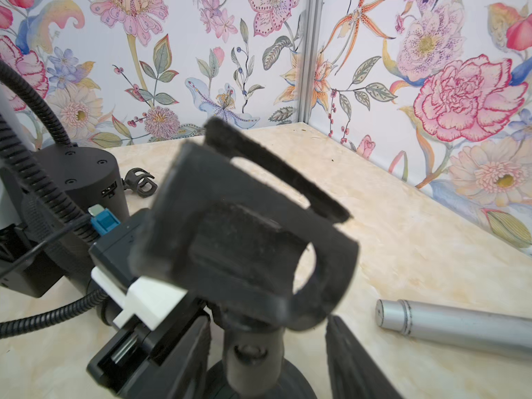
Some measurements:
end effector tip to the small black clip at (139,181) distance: 419 millimeters.
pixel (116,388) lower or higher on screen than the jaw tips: Lower.
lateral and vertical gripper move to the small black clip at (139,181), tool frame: Left 241 millimeters, down 76 millimeters.
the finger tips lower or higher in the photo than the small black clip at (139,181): Lower.
